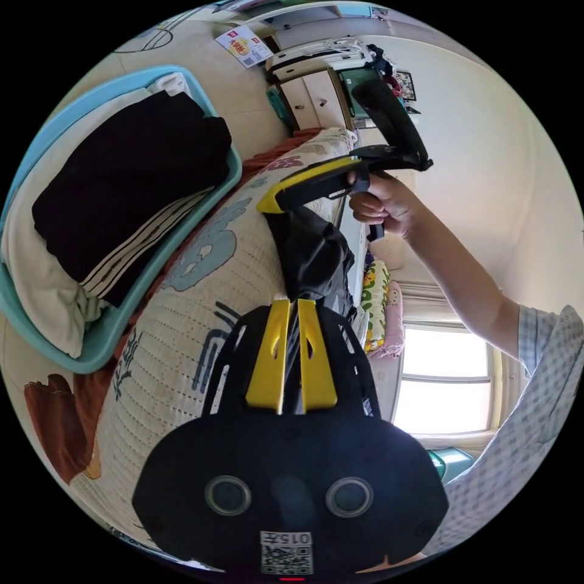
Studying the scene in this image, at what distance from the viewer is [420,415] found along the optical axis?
4.687 feet

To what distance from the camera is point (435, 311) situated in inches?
67.74

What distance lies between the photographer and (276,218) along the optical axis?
0.651 ft

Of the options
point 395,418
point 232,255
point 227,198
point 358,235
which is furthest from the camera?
point 395,418

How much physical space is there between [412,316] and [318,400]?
2.355 m

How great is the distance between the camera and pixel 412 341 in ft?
6.425

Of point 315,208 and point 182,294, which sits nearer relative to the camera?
point 182,294

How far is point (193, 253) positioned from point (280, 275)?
0.336ft

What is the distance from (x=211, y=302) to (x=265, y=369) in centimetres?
8.7

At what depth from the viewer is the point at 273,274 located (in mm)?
181

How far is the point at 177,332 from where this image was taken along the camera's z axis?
0.115 meters

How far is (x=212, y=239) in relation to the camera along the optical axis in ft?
0.560

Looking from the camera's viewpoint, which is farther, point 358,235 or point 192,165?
point 358,235

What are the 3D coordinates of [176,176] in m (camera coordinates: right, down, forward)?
(-0.195, -0.202, 0.200)

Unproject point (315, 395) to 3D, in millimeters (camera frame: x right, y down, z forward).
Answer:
(9, 40, 63)

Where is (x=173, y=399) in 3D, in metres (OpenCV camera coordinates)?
(-0.090, 0.076, 0.095)

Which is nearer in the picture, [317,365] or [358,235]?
[317,365]

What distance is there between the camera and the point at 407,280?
83.88 inches

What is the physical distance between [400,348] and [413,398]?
0.818m

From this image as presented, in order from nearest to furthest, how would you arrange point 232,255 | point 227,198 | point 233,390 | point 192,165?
1. point 233,390
2. point 232,255
3. point 192,165
4. point 227,198

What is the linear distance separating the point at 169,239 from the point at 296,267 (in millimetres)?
242

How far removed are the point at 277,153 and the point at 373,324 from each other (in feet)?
4.800

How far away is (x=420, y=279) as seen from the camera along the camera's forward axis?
2052 mm
